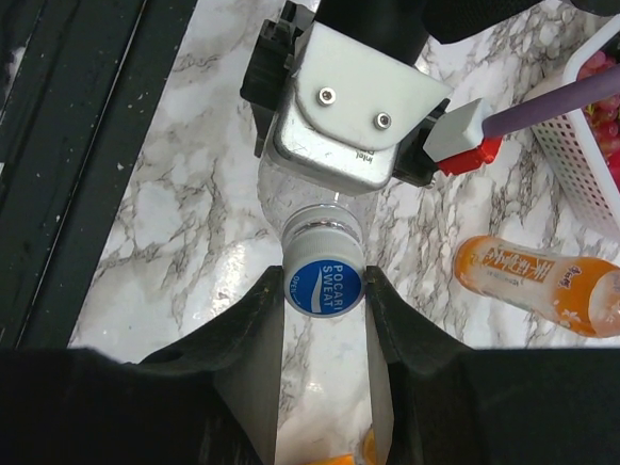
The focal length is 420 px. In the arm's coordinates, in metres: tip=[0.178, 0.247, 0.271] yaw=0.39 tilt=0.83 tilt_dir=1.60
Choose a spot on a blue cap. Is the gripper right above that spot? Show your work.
Blue cap: pixel (324, 283)
Going straight down, the gripper lands at: (326, 276)
Gap right in the picture ≈ -0.004 m
Gap up in the picture ≈ -0.001 m
Picture right, in the arm's axes = (cos(yaw), sin(yaw)) = (cos(0.39), sin(0.39)) = (0.925, 0.380)
Picture up, in the arm's axes = (-sin(yaw), cos(yaw)) = (-0.380, 0.925)
Move = gap right × picture right + gap up × picture up = -0.004 × (0.925, 0.380) + (-0.001) × (-0.380, 0.925) = (-0.003, -0.002) m
Target = tip + move = (0.178, 0.247) + (-0.003, -0.002) = (0.175, 0.245) m
Distance to move = √((-0.003)² + (-0.002)²) = 0.004 m
Lined up (within 0.02 m)? 0.004 < 0.02, so yes
